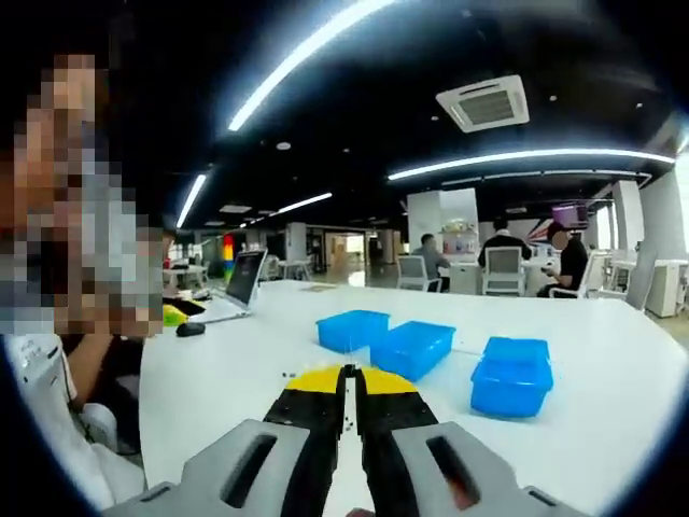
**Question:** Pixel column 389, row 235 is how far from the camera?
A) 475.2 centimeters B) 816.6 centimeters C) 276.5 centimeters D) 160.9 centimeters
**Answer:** A)

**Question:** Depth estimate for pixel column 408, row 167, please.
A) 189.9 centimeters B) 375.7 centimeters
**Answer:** B)

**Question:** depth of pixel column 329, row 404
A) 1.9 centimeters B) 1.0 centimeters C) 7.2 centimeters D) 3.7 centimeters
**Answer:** C)

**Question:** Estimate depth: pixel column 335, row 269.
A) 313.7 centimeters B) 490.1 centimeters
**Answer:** B)

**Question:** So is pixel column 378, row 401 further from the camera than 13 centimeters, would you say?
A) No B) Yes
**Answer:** A)

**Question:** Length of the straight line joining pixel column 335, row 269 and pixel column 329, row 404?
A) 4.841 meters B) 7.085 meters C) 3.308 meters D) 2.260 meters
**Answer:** A)

